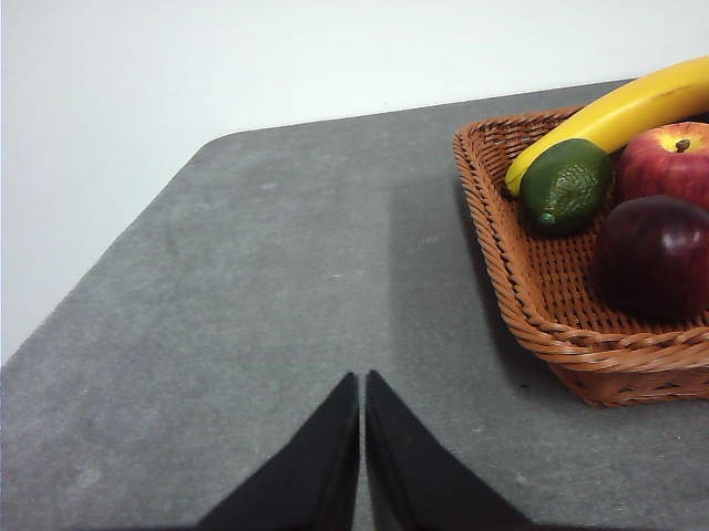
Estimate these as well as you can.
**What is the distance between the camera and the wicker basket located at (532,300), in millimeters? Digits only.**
237

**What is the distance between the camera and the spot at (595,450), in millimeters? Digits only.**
229

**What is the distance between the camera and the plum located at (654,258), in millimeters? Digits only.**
248

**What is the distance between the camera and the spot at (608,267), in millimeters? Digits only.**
275

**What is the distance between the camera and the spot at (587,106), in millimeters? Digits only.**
397

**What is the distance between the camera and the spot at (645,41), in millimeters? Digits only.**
648

